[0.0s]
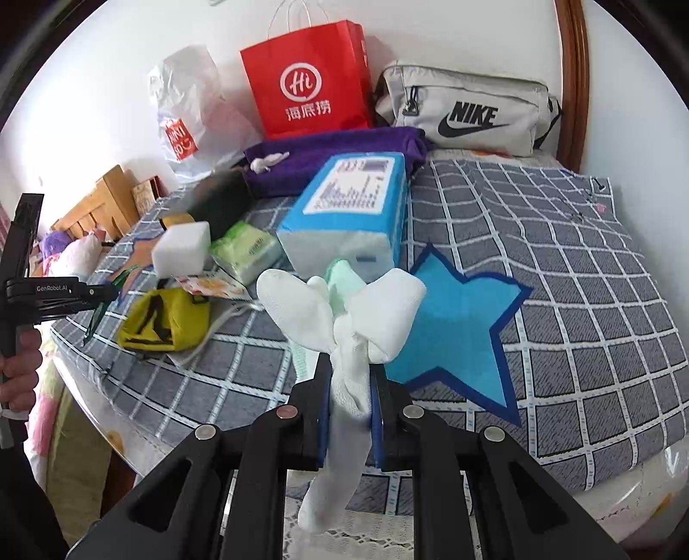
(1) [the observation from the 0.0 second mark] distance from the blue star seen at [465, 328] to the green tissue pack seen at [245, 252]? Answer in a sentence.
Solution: The straight-line distance between the blue star seen at [465, 328] and the green tissue pack seen at [245, 252] is 20.1 centimetres.
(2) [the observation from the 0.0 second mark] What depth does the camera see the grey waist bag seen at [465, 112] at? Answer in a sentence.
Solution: Relative to the camera, the grey waist bag seen at [465, 112] sits at a depth of 36.0 centimetres.
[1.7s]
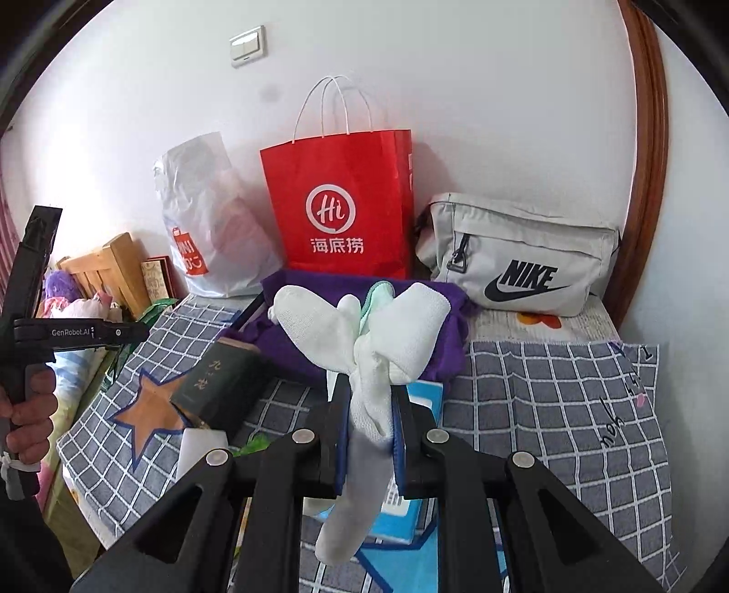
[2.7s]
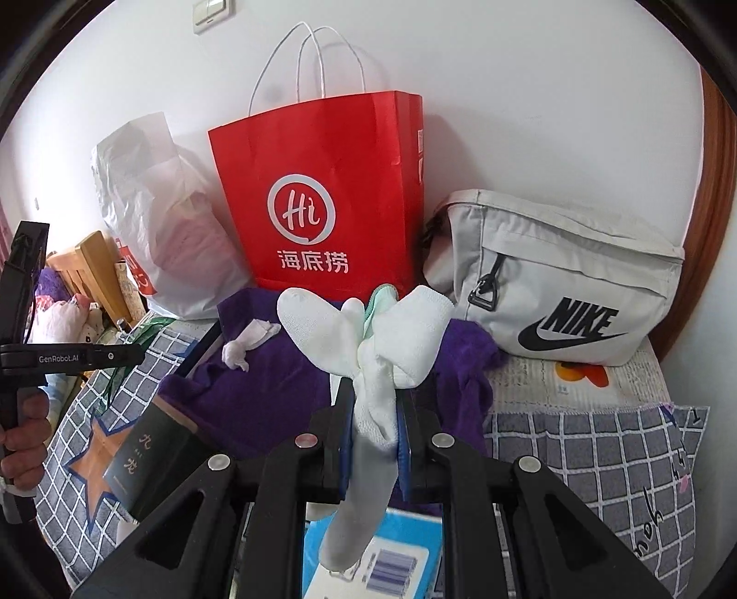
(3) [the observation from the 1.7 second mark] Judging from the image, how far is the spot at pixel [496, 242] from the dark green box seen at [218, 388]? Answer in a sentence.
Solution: The segment joining the spot at pixel [496, 242] and the dark green box seen at [218, 388] has a length of 42.3 centimetres.
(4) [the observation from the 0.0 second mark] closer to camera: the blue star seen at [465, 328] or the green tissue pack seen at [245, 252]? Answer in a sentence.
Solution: From the camera's viewpoint, the closer of the blue star seen at [465, 328] and the green tissue pack seen at [245, 252] is the blue star.
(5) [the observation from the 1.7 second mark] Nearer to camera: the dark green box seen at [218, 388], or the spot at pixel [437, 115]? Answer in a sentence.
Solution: Checking the dark green box seen at [218, 388] against the spot at pixel [437, 115], the one with less depth is the dark green box seen at [218, 388].
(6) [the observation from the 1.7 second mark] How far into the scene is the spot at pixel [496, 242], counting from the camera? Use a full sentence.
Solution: The camera's distance to the spot at pixel [496, 242] comes out to 38.4 centimetres.
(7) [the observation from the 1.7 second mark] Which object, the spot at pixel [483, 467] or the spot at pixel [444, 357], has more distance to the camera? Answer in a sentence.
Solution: Ranking the spot at pixel [483, 467] and the spot at pixel [444, 357] by depth, the farther comes out as the spot at pixel [444, 357].
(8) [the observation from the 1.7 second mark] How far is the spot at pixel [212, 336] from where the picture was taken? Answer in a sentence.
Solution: The spot at pixel [212, 336] lies at roughly 44.5 centimetres from the camera.
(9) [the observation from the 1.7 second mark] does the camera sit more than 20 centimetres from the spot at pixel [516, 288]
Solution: yes
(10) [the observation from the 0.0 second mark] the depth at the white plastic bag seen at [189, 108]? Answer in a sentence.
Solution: As far as I can tell, the white plastic bag seen at [189, 108] is 36.5 centimetres from the camera.
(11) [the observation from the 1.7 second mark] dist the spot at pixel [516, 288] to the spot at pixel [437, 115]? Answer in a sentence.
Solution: As the crow flies, the spot at pixel [516, 288] to the spot at pixel [437, 115] is 32.7 centimetres.
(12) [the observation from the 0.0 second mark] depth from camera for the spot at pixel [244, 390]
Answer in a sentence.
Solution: Along the camera's viewing axis, the spot at pixel [244, 390] is 17.1 centimetres out.
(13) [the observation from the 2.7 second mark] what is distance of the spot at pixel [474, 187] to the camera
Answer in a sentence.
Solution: From the lens, the spot at pixel [474, 187] is about 33.8 centimetres away.
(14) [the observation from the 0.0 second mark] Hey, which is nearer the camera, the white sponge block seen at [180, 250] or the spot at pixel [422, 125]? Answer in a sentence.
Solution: For the white sponge block seen at [180, 250] versus the spot at pixel [422, 125], closer to the camera is the white sponge block seen at [180, 250].
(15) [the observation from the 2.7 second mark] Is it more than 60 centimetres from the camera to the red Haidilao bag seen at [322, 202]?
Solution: no
